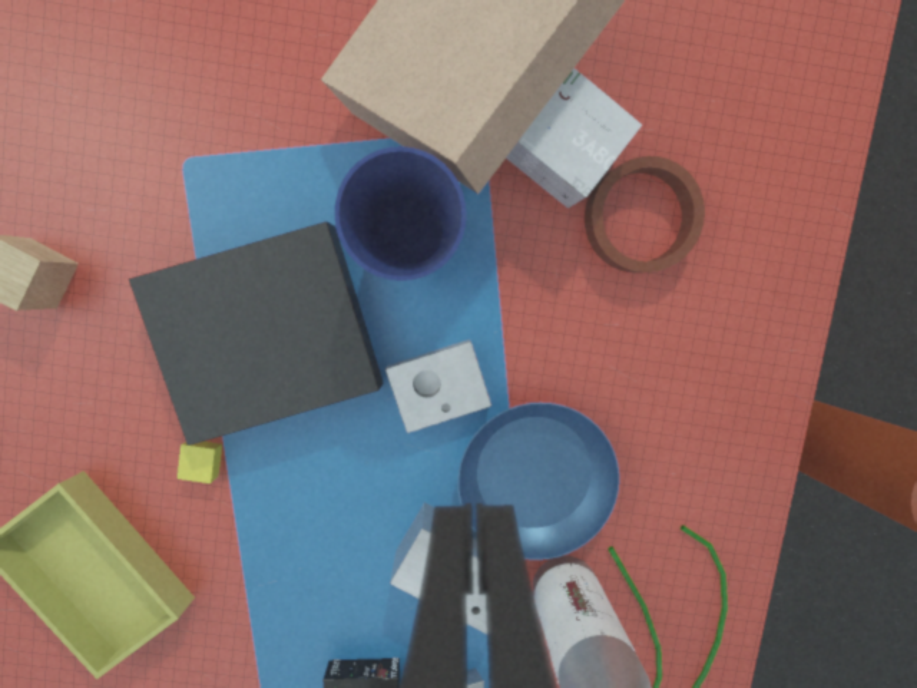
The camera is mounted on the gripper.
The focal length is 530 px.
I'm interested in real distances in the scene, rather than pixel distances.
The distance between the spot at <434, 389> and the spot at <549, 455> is 119 mm.
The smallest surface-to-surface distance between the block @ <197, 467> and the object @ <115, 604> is 71 mm.
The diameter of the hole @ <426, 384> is 24 mm.
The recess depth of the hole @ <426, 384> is 16 mm.
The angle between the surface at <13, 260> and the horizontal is 0°.
